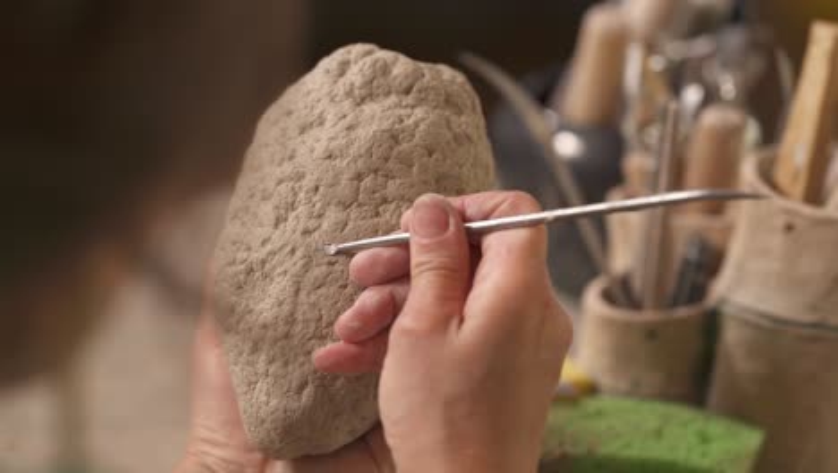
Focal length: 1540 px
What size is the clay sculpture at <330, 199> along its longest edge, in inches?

approx. 6.5 in

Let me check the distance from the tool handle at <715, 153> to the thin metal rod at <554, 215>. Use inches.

approx. 10.6 in

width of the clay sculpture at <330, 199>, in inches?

approx. 4.0 in

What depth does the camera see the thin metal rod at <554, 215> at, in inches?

approx. 22.6 in

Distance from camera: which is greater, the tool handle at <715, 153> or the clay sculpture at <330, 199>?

the tool handle

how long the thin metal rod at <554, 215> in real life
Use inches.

approx. 6.5 in

